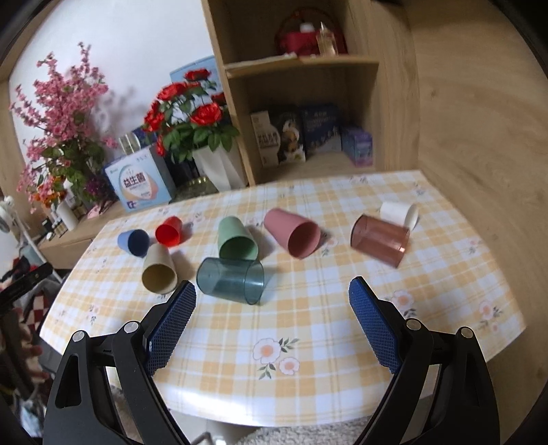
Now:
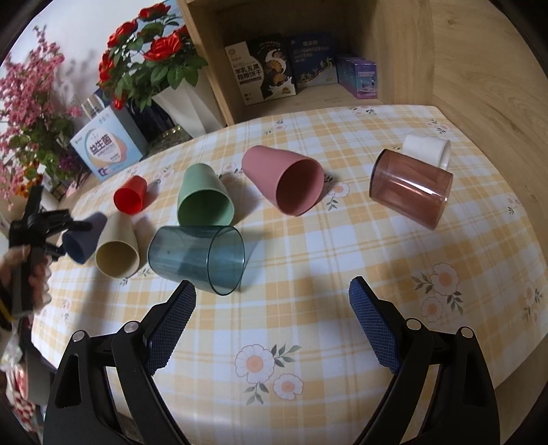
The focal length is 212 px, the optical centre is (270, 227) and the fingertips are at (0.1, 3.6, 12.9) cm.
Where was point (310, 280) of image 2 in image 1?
[307, 299]
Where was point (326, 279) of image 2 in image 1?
[317, 299]
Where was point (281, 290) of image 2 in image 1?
[287, 305]
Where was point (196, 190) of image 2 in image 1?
[234, 235]
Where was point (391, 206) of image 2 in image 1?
[366, 253]
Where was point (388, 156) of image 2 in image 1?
[365, 220]
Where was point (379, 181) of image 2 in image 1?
[358, 237]
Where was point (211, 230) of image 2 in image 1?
[243, 262]
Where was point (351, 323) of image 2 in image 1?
[333, 327]
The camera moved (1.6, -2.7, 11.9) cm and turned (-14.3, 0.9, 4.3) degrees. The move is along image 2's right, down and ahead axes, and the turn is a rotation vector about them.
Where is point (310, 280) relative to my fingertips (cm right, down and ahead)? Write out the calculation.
In image 1: (307, 299)
Lens distortion: too large to triangulate
Depth ≈ 20.7 cm
Right of the camera ≈ 4.0 cm
Down from the camera ≈ 5.3 cm
Offset = (right, down, depth) − fingertips = (4.0, 5.3, 20.7) − (0.1, 3.6, 12.9) = (3.9, 1.7, 7.8) cm
Is that point where the fingertips would close? no
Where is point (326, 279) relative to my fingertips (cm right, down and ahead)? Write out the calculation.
In image 1: (317, 299)
Lens distortion: too large to triangulate
Depth ≈ 20.3 cm
Right of the camera ≈ 5.6 cm
Down from the camera ≈ 5.2 cm
Offset = (right, down, depth) − fingertips = (5.6, 5.2, 20.3) − (0.1, 3.6, 12.9) = (5.5, 1.6, 7.4) cm
Is that point where the fingertips would close? no
